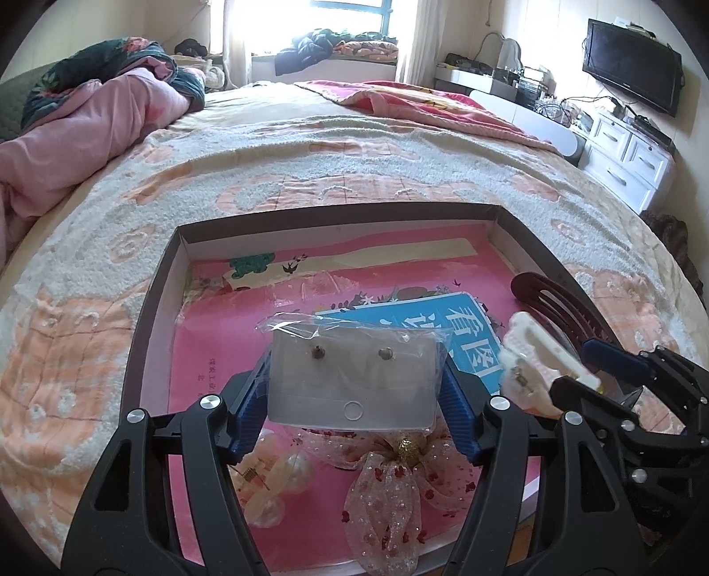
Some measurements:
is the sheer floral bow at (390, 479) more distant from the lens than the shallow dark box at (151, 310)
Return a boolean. false
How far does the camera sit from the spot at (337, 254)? I'd estimate 0.219 m.
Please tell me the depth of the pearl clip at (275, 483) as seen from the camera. Roughly 0.083 m from the viewpoint.
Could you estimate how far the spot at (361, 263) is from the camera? It's 0.215 m away.
